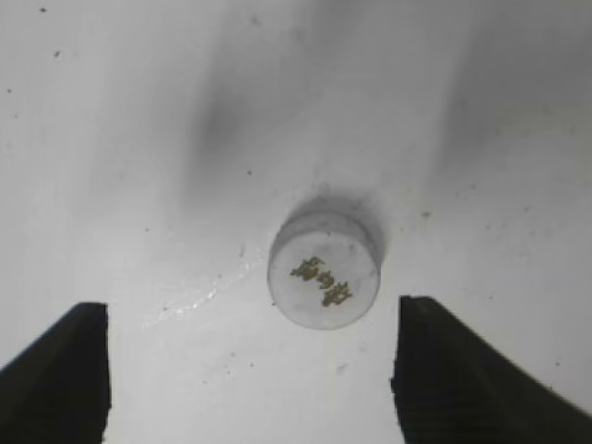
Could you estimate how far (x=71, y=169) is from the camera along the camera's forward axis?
0.518ft

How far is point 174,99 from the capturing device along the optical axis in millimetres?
150

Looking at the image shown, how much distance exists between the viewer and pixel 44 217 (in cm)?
16.3

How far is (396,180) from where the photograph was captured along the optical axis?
0.504 ft

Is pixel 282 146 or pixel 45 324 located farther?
pixel 45 324

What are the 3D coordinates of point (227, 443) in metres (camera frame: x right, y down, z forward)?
(-0.021, 0.067, 0.184)

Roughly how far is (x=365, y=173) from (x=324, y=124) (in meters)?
0.02

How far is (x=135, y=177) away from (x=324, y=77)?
5.5cm

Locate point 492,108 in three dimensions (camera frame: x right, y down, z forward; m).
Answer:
(0.046, -0.027, 0.146)

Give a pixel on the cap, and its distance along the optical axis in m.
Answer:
(324, 272), 0.152 m

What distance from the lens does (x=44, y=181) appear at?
0.16m

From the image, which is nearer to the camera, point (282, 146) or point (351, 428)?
point (282, 146)

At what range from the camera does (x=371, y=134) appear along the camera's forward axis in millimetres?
150

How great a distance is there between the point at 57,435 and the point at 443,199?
0.10 metres

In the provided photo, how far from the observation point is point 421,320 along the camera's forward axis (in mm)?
106

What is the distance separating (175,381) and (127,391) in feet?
0.05

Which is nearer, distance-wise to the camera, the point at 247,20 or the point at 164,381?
the point at 247,20

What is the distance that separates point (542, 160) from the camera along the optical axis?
0.489ft
